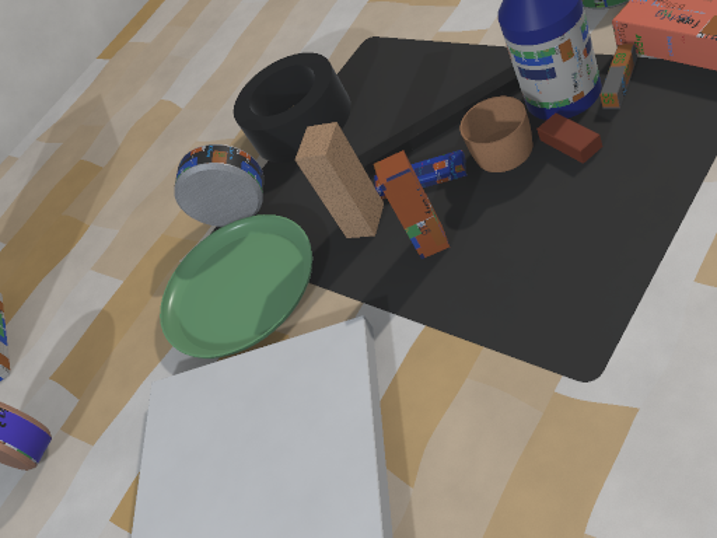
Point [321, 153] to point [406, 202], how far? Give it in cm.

8

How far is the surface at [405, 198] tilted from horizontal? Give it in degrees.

90

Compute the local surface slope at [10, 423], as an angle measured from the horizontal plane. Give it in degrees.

61

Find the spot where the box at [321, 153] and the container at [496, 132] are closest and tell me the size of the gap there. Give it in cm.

9

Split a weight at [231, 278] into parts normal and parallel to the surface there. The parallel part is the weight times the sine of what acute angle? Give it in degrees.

0

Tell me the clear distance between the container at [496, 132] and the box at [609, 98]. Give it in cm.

6

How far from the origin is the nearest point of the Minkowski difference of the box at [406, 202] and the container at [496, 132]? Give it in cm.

6

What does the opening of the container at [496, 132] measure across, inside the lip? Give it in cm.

5

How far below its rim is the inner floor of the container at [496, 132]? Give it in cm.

4

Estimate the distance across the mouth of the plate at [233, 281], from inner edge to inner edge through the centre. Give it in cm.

16

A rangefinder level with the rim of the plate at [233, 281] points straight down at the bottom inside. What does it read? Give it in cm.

1

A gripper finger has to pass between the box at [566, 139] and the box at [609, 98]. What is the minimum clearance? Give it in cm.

3

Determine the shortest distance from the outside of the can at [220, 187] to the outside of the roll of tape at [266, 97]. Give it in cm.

4

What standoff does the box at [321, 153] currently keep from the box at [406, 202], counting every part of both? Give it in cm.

4

